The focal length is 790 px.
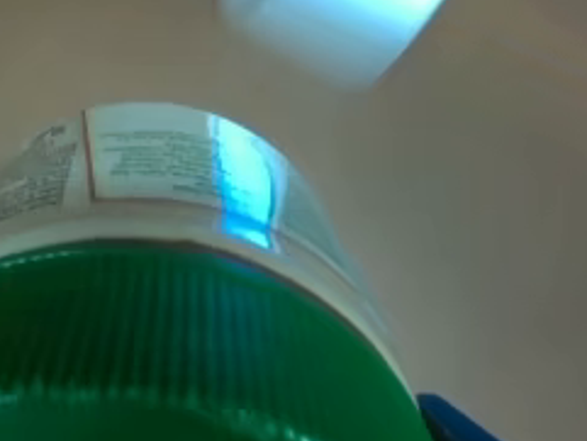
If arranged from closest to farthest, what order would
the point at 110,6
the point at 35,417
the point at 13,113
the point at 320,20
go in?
the point at 35,417 → the point at 13,113 → the point at 110,6 → the point at 320,20

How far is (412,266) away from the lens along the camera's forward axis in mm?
381

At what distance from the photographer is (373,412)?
73 millimetres

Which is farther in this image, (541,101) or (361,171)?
(541,101)

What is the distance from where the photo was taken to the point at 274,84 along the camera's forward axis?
38.2 cm

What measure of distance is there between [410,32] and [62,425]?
347 mm

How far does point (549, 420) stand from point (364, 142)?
5.68 inches

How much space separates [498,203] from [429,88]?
63 millimetres

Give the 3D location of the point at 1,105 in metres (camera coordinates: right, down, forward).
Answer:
(-0.133, -0.052, 0.342)

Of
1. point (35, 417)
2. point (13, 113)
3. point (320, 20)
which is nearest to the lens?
point (35, 417)

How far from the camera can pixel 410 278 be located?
1.244ft

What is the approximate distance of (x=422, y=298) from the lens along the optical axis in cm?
37.9

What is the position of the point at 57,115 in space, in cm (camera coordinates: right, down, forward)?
(-10.8, -4.7, 34.8)

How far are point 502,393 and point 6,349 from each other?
1.128ft

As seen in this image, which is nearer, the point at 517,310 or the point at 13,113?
the point at 13,113

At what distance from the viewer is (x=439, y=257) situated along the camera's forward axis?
0.386 m

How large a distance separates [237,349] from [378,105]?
1.111ft

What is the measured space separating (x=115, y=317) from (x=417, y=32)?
1.112ft

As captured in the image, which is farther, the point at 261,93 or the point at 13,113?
the point at 261,93

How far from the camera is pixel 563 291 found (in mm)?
399

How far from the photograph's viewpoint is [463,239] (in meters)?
0.391

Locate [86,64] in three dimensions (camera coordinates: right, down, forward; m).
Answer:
(-0.097, -0.073, 0.358)

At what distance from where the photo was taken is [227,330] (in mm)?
68
